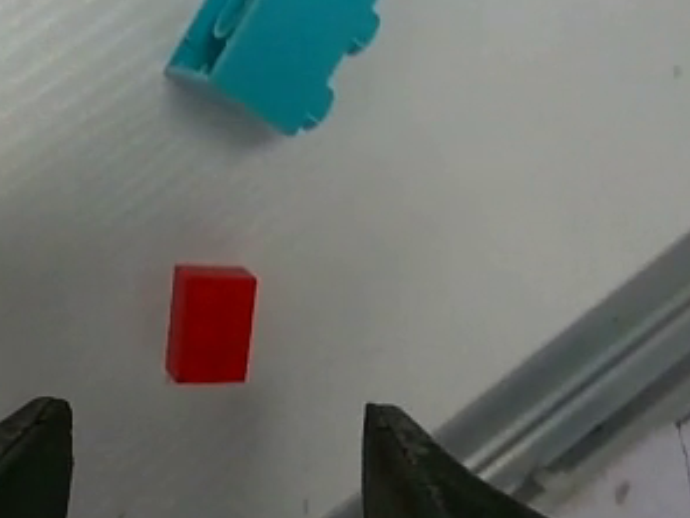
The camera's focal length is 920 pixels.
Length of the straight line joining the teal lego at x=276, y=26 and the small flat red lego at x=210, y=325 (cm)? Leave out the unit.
6.6
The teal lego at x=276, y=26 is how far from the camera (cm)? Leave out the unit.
15.9
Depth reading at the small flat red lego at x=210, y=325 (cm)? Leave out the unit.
19.4
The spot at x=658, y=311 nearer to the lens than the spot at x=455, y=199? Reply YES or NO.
NO
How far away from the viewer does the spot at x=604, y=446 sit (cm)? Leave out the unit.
25.8
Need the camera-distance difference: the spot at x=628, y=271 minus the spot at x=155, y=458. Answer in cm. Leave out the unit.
4.3
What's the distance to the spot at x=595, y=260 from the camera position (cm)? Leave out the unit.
24.2
